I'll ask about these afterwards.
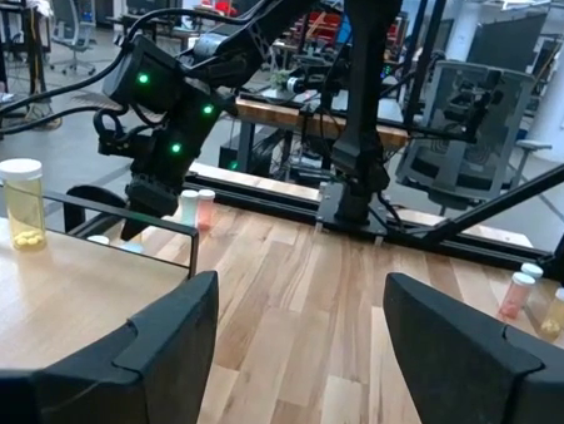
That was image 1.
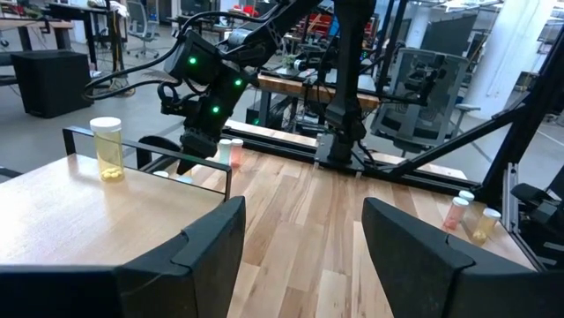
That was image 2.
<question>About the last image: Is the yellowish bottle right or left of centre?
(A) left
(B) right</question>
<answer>(A)</answer>
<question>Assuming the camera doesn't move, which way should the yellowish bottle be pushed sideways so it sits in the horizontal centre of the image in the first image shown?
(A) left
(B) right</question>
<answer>(B)</answer>
